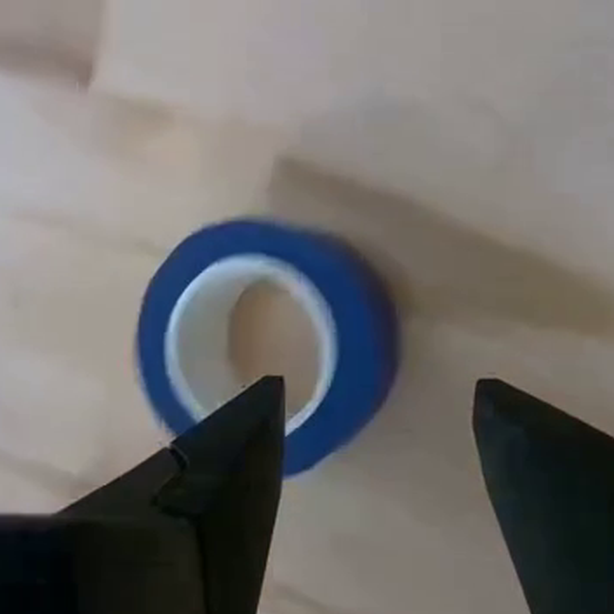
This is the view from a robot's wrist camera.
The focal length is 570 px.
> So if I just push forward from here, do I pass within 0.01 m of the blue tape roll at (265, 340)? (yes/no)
No
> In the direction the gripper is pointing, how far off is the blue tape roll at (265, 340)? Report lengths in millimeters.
About 41 mm
